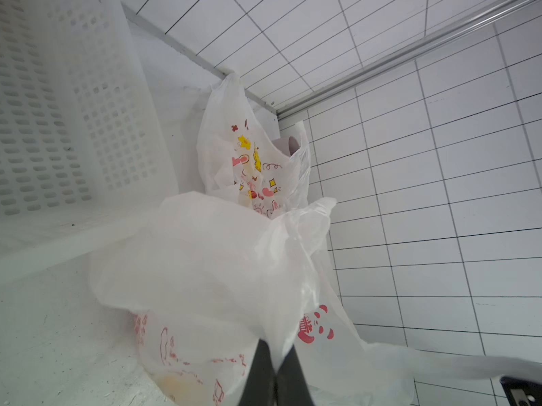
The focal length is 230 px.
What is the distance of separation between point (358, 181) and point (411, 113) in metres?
0.22

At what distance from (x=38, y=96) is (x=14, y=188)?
0.338 feet

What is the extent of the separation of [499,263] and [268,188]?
57.4 cm

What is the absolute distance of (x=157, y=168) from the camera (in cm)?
26.2

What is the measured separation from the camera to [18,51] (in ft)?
0.81

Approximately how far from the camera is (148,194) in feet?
0.86

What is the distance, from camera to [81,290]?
0.851ft

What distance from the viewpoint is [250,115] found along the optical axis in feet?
1.84

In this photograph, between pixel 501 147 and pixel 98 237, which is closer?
pixel 98 237

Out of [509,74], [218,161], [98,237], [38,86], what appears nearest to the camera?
[98,237]

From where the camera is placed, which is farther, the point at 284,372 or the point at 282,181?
the point at 282,181

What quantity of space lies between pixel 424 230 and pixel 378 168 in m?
0.20

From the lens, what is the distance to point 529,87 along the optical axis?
53.4 centimetres

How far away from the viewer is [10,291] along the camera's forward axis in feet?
0.70

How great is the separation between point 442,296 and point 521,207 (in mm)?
265

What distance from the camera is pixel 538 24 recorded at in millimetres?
529

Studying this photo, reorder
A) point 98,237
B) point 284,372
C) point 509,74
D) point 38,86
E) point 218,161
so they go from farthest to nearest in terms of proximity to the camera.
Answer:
1. point 509,74
2. point 218,161
3. point 38,86
4. point 98,237
5. point 284,372

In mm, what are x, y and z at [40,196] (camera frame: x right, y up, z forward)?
(-248, 6, 242)

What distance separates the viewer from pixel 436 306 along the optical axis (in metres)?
0.61

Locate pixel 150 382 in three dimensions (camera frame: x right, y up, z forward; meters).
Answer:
(-0.163, -0.226, 0.305)

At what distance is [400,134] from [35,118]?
761mm

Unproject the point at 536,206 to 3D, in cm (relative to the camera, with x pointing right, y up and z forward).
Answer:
(59.6, -0.7, 52.4)

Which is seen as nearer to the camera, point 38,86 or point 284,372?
point 284,372
